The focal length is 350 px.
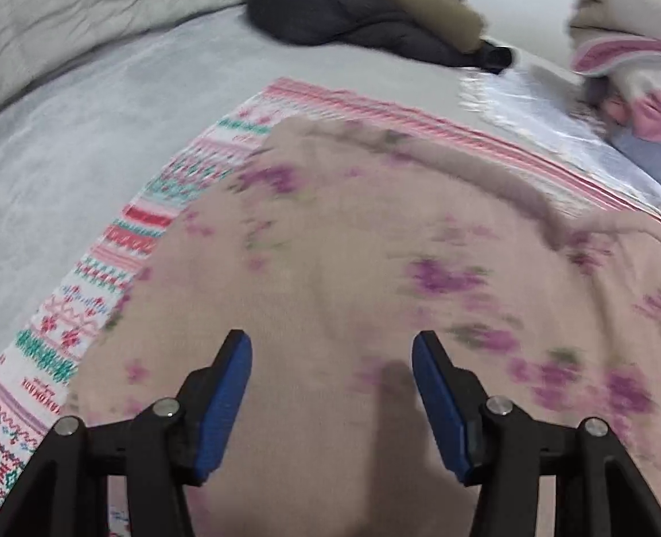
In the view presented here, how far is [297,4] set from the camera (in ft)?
1.83

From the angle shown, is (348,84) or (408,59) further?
(408,59)

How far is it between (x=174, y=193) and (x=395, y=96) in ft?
1.16

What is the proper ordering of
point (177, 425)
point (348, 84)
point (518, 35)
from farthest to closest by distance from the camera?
point (518, 35) → point (348, 84) → point (177, 425)

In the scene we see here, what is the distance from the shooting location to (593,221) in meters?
0.23

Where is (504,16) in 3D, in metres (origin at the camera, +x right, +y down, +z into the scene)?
(0.926, -1.330, 1.351)

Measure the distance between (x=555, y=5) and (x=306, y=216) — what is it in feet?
6.69

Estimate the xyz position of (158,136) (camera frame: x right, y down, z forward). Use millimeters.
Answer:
(-183, -138, 324)

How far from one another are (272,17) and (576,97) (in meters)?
0.73

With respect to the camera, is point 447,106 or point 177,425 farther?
point 447,106

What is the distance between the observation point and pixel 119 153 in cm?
30.0

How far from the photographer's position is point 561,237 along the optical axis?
219 millimetres

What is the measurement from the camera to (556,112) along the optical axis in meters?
0.55

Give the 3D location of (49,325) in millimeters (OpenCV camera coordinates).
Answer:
(-188, 40, 179)

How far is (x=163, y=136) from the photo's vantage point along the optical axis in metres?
0.33

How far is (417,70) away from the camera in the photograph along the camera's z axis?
55.8cm

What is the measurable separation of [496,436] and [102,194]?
325 millimetres

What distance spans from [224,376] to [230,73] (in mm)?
493

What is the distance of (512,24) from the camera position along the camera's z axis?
53.60 inches

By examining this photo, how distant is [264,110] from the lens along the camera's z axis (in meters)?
0.38

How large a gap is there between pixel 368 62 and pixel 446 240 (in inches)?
19.20

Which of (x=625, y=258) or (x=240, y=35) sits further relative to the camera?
(x=240, y=35)

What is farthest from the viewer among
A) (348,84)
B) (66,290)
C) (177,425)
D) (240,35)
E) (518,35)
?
(518,35)
